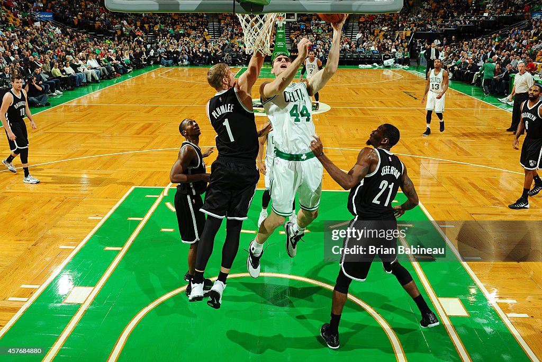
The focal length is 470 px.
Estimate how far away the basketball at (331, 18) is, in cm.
424.2
